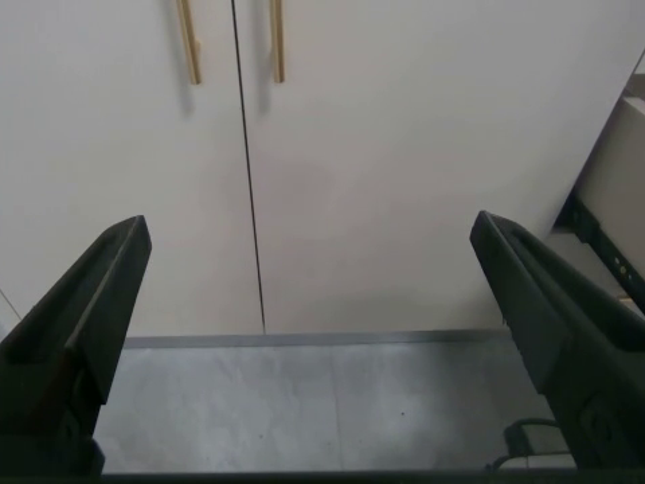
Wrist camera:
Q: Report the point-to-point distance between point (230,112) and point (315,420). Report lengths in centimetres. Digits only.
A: 51.0
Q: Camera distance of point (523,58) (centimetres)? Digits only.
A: 44.0
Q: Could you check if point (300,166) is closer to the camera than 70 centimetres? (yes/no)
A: Yes
